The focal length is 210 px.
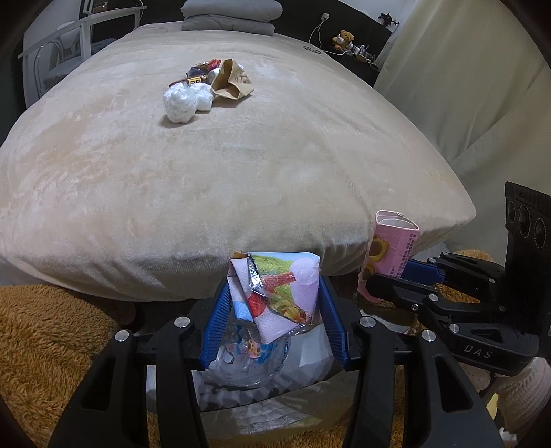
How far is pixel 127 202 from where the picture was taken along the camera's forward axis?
7.52 inches

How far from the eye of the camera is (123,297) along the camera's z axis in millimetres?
224

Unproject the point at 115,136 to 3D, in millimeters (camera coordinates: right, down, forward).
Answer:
(-234, -136, 220)

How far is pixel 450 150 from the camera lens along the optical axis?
0.961m

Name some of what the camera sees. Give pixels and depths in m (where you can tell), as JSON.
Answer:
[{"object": "brown paper bag", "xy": [230, 81], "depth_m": 0.289}, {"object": "crumpled colourful wrapper", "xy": [275, 293], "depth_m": 0.099}, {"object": "beige bed", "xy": [240, 165], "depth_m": 0.264}, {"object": "orange fluffy rug", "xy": [51, 345]}]

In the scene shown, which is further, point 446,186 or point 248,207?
point 446,186

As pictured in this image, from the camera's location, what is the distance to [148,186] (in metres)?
0.208

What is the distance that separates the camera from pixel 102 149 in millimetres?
204

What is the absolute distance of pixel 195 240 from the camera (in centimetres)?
20.9

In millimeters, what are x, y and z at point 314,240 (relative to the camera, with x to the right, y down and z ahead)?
(48, 13, 263)

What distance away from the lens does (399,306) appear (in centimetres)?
11.6

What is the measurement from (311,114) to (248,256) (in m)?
0.391

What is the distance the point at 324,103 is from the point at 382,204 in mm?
306

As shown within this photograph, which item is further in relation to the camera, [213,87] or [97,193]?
[213,87]

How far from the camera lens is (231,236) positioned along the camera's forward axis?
0.224 meters

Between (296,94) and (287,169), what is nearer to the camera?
(287,169)

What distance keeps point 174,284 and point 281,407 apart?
370 millimetres

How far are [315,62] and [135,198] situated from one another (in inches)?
40.33
